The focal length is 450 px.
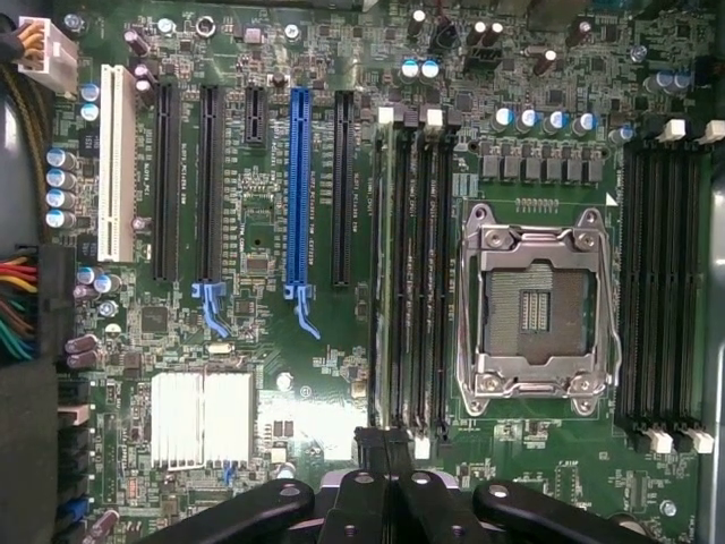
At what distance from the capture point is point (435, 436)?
0.699 ft

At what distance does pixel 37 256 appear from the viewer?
0.184 meters

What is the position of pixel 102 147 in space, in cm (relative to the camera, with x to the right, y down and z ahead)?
(-11.3, -5.7, 19.3)

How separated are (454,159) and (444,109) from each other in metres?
0.025

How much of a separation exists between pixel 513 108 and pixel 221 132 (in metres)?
0.142

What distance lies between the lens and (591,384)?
8.57 inches

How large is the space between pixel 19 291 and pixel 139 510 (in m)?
0.115

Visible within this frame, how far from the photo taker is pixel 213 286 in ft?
0.658

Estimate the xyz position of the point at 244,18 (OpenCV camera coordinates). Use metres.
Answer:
(-0.056, -0.123, 0.210)

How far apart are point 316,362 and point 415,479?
0.120 metres

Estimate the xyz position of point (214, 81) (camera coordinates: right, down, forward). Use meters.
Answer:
(-0.070, -0.093, 0.210)

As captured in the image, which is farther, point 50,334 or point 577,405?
point 577,405

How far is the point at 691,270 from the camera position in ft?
0.722

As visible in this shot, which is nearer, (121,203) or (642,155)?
(121,203)

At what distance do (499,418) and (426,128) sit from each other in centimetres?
14.3

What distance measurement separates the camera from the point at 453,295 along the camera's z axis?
8.51 inches

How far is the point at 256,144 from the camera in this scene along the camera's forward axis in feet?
0.680

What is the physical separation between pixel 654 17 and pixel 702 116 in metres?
0.055

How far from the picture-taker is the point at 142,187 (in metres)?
0.208

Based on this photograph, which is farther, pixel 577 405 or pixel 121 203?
pixel 577 405

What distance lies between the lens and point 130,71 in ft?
0.679
